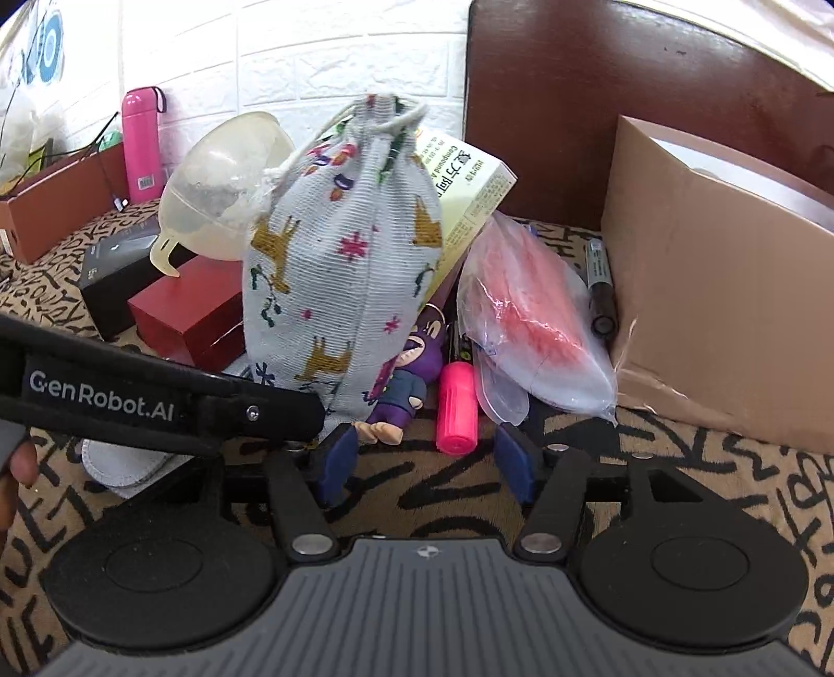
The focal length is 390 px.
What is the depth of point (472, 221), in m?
0.164
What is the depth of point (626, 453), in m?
0.154
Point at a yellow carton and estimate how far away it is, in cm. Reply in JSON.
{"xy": [469, 198], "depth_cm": 15.7}
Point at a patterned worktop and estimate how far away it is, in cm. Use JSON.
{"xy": [721, 479], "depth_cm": 13.6}
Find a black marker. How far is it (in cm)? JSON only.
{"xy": [600, 281], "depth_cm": 21.2}
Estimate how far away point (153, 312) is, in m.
0.165
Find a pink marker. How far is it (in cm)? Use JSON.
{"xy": [456, 412], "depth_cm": 15.9}
